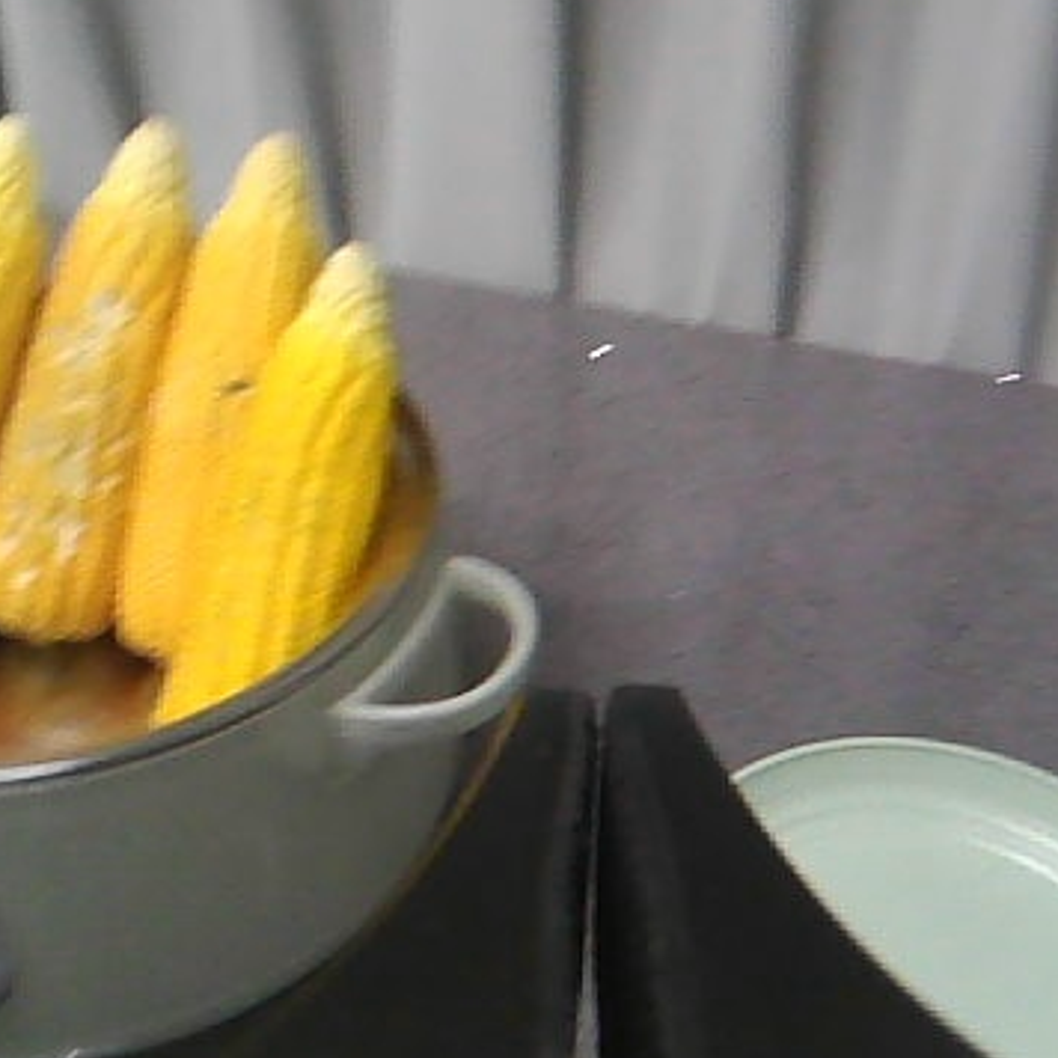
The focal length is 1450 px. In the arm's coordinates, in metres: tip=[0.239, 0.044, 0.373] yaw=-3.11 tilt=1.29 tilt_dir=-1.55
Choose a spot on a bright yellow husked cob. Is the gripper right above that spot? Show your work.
Bright yellow husked cob: pixel (260, 251)
Going straight down, the gripper lands: below the picture
Gap right in the picture ≈ -0.099 m
Gap up in the picture ≈ 0.334 m
Picture right, in the arm's axes = (cos(yaw), sin(yaw)) = (cos(-3.11), sin(-3.11)) = (-1.000, -0.032)
Picture up, in the arm's axes = (-sin(yaw), cos(yaw)) = (0.032, -1.000)
Move = gap right × picture right + gap up × picture up = -0.099 × (-1.000, -0.032) + 0.334 × (0.032, -1.000) = (0.110, -0.331) m
Goal = tip + move = (0.239, 0.044) + (0.110, -0.331) = (0.349, -0.287) m
Length of the move = √(0.110² + (-0.331)²) = 0.349 m
Lined up (within 0.02 m)? 0.349 ≥ 0.02, so no
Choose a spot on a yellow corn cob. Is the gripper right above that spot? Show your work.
Yellow corn cob: pixel (43, 566)
Going straight down, the gripper lands: below the picture
Gap right in the picture ≈ -0.162 m
Gap up in the picture ≈ 0.265 m
Picture right, in the arm's axes = (cos(yaw), sin(yaw)) = (cos(-3.11), sin(-3.11)) = (-1.000, -0.032)
Picture up, in the arm's axes = (-sin(yaw), cos(yaw)) = (0.032, -1.000)
Move = gap right × picture right + gap up × picture up = -0.162 × (-1.000, -0.032) + 0.265 × (0.032, -1.000) = (0.170, -0.260) m
Goal = tip + move = (0.239, 0.044) + (0.170, -0.260) = (0.409, -0.216) m
Length of the move = √(0.170² + (-0.260)²) = 0.311 m
Lined up (within 0.02 m)? 0.311 ≥ 0.02, so no
